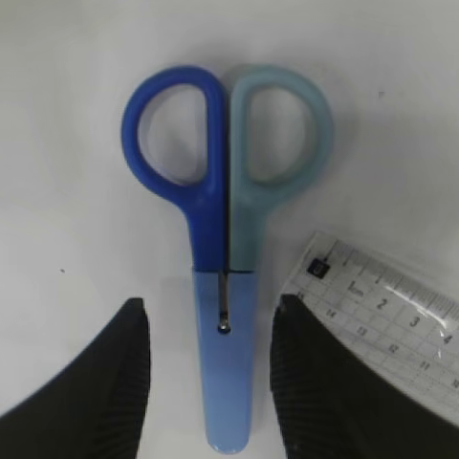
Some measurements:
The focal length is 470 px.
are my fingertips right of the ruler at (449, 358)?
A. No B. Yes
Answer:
A.
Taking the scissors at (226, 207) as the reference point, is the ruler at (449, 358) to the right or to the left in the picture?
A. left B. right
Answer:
B.
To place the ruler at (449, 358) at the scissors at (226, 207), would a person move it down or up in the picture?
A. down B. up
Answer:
B.
